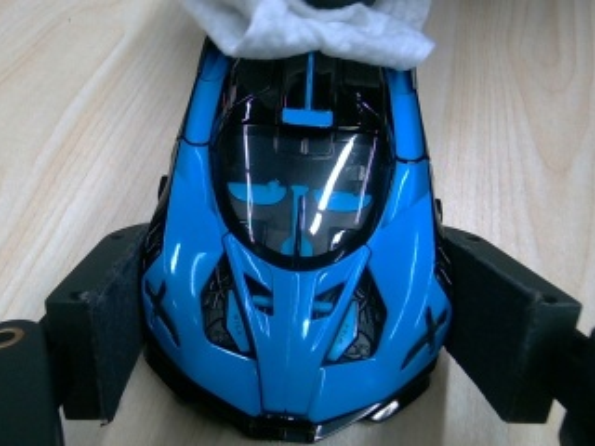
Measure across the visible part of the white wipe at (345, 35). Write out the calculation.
Physical size ≈ 4.6 cm
Opposite edges: (207, 35), (423, 35)
Size in pixels = 423 − 207 = 216 px
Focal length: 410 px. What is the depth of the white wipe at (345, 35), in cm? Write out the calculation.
Depth = focal length × physical size ÷ size in pixels = 410 × 4.6 ÷ 216 = 8.7 cm
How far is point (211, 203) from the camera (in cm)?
8.0
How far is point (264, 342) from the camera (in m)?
0.072
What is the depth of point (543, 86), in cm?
14.5
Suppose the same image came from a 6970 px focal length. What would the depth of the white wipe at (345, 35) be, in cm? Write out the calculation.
Depth = focal length × physical size ÷ size in pixels = 6970 × 4.6 ÷ 216 = 148.4 cm
